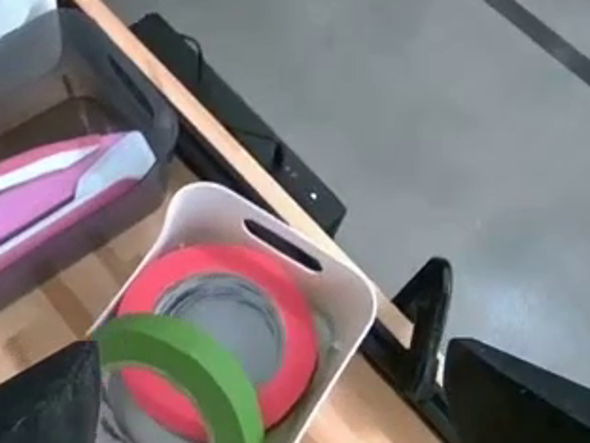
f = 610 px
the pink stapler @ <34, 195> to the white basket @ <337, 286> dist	21.2 cm
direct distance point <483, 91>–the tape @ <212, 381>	155.5 cm
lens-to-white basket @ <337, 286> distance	37.4 cm
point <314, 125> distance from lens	156.5 cm
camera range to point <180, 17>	166.1 cm
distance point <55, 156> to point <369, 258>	106.6 cm
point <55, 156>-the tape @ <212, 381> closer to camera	the tape @ <212, 381>
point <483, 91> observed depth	170.1 cm
